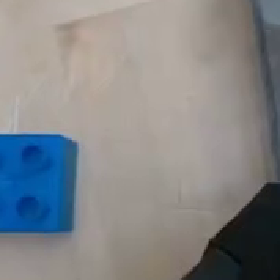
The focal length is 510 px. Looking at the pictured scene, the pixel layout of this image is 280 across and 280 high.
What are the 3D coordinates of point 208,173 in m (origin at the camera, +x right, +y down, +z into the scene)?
(0.025, 0.012, 0.185)

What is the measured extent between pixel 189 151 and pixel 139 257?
4.1 cm

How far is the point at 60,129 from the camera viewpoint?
196 mm

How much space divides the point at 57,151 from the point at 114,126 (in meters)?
0.026

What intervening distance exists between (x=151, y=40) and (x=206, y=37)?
2.1cm

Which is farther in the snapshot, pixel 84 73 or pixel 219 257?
pixel 84 73

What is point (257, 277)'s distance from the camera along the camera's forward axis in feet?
0.210

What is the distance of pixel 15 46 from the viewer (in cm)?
20.4

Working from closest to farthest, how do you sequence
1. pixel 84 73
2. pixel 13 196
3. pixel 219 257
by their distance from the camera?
pixel 219 257 < pixel 13 196 < pixel 84 73

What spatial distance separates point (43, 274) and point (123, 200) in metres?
0.037

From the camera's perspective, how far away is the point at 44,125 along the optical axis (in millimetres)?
197

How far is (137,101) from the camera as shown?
19.3cm

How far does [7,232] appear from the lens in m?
0.174

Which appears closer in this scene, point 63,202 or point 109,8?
point 63,202

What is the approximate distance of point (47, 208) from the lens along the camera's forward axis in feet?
0.567

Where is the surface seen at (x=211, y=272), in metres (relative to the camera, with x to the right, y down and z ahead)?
(0.009, 0.017, 0.066)

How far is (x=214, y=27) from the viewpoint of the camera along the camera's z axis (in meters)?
0.194
